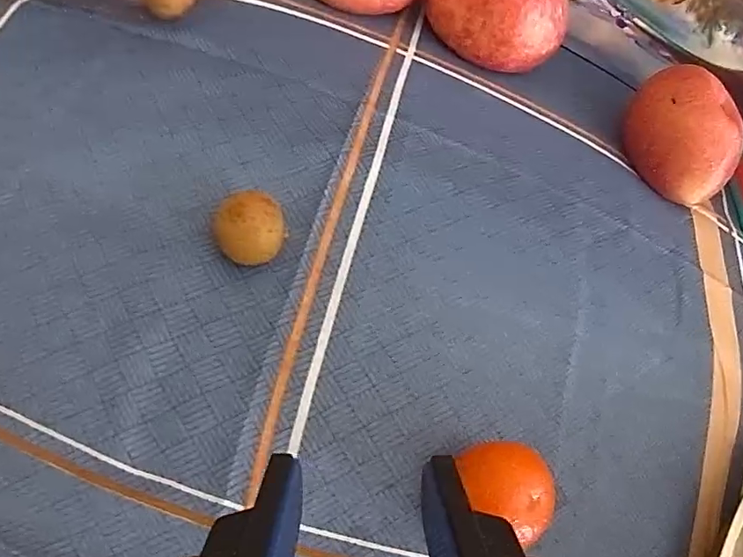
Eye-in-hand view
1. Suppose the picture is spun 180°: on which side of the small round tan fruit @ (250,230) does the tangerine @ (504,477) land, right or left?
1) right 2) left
2) left
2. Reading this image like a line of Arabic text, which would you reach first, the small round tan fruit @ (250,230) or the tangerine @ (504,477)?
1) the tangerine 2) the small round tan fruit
1) the tangerine
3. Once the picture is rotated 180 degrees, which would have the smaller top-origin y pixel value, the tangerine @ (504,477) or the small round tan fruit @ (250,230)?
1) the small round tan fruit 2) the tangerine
2) the tangerine
